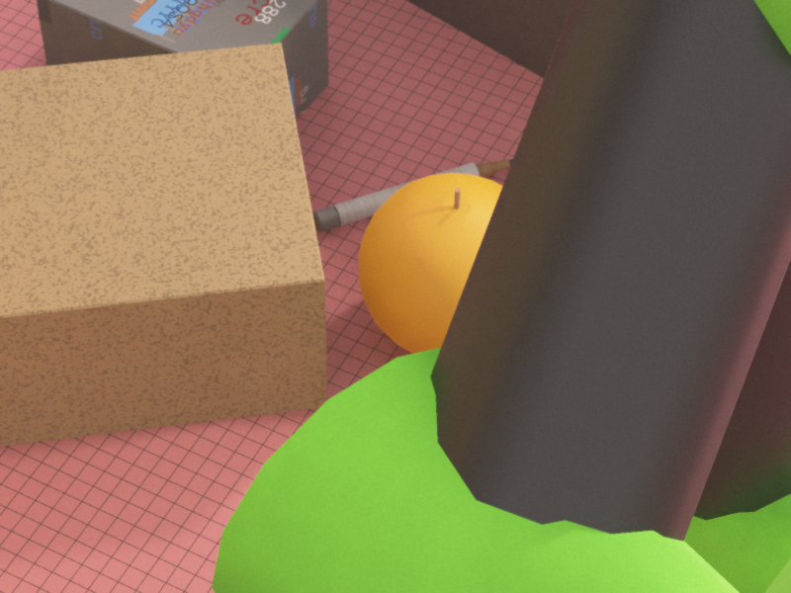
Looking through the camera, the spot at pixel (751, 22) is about 15.7 in away.
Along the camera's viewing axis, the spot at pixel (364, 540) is 15.8 in out.
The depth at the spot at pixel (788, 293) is 20.3 in.
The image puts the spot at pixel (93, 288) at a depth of 29.9 in.
